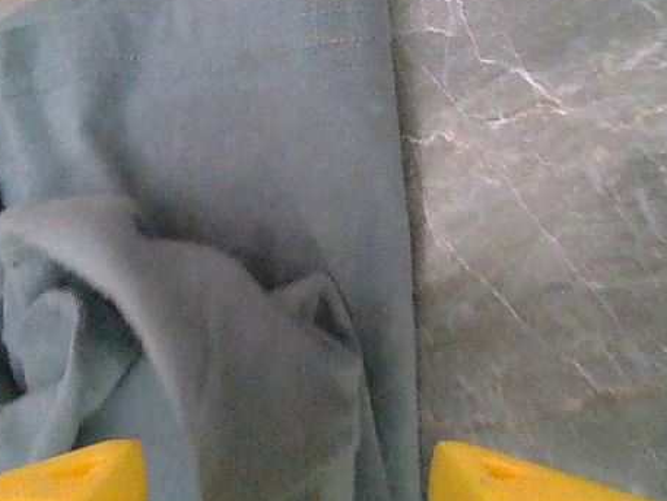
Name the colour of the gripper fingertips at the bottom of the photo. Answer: The gripper fingertips are yellow.
Let me know the depth of the point at (10, 69). (in inches) Answer: 7.4
What is the depth value of the t-shirt at (253, 98) in inches? Answer: 6.3
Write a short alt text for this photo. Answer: A crumpled grey-blue cloth lies on a veined stone-like surface in front of two gripper fingertips.
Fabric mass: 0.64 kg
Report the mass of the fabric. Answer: The fabric has a mass of 0.64 kg.
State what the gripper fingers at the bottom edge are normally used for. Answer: Grasping and holding objects
